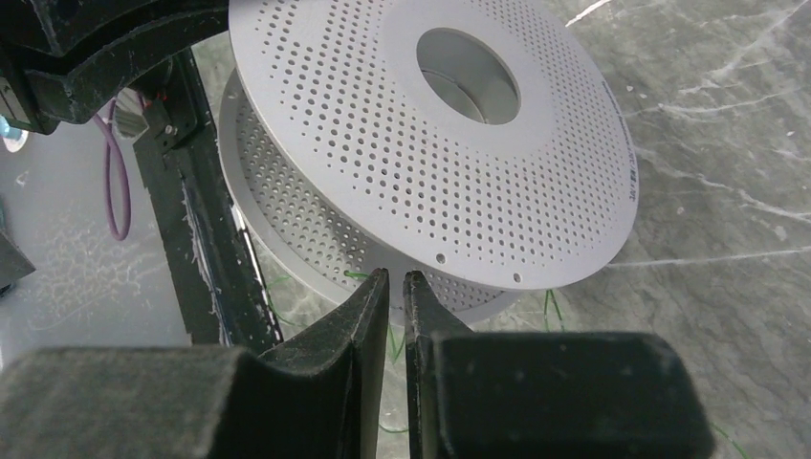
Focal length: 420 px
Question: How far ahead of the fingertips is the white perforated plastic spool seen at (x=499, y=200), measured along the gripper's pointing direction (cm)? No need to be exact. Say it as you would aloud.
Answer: Three centimetres

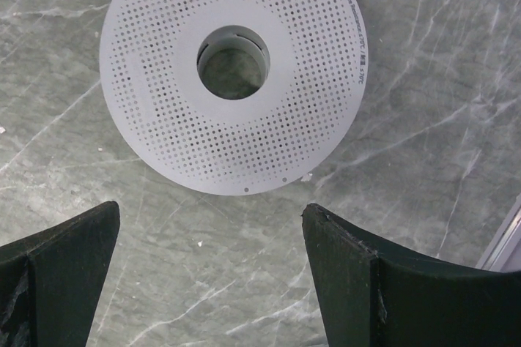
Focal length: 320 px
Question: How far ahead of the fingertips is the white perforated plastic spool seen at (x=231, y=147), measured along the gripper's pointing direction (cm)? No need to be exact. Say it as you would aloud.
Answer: Nine centimetres

